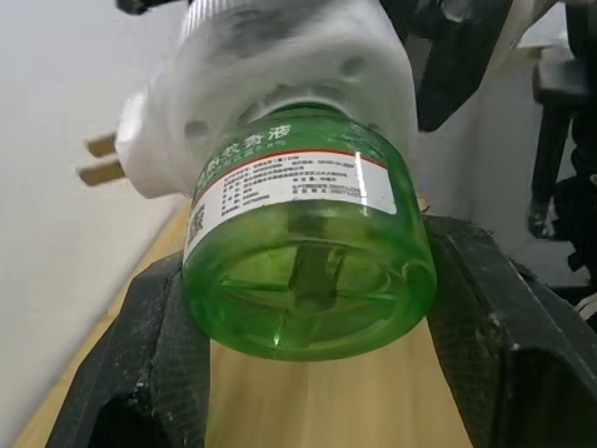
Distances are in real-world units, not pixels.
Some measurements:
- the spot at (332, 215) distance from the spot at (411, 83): 0.05 meters
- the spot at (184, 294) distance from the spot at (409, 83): 0.06 meters
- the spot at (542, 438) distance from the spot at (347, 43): 0.07 meters
